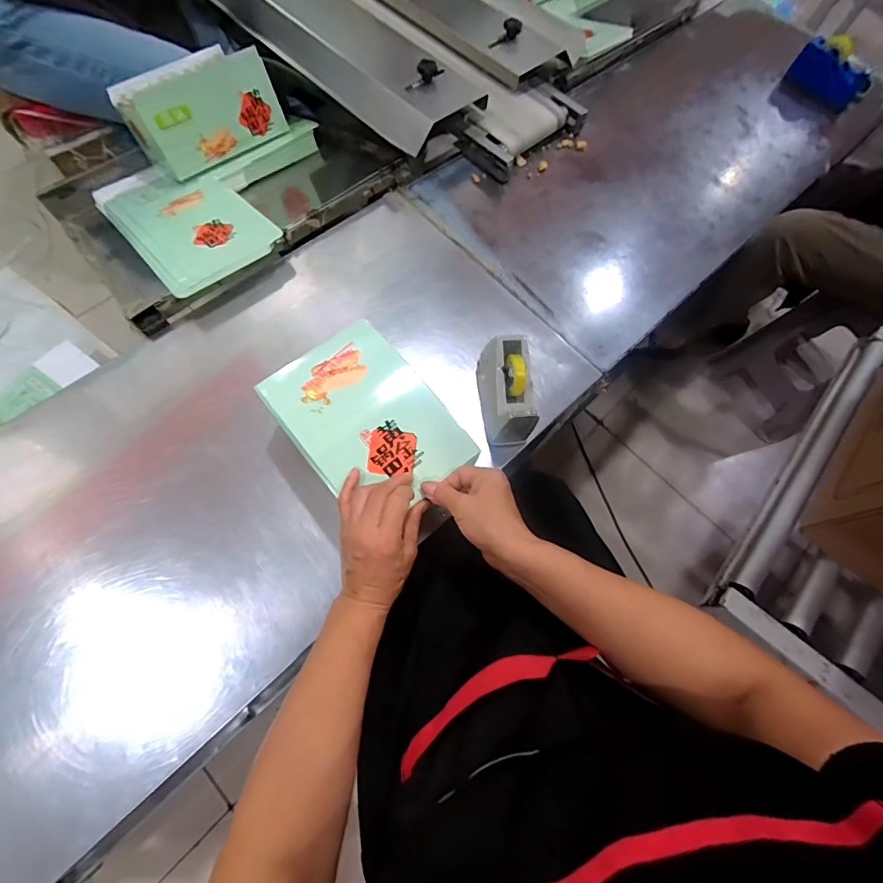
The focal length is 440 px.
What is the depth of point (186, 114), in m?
0.753
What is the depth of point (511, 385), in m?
0.592
